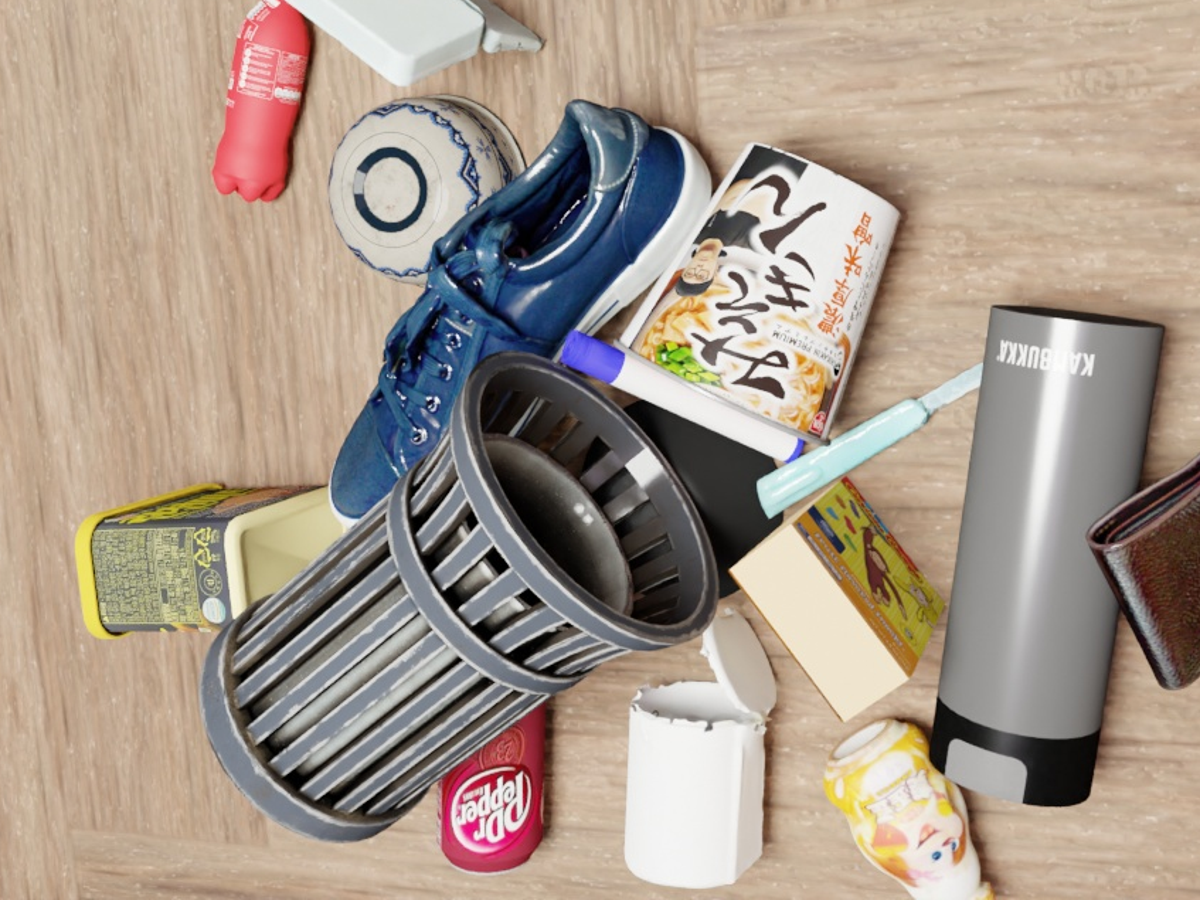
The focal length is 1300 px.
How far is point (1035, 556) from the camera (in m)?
0.609
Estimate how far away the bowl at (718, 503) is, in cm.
72.6
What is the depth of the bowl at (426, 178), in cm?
74.7
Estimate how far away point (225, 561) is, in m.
0.741
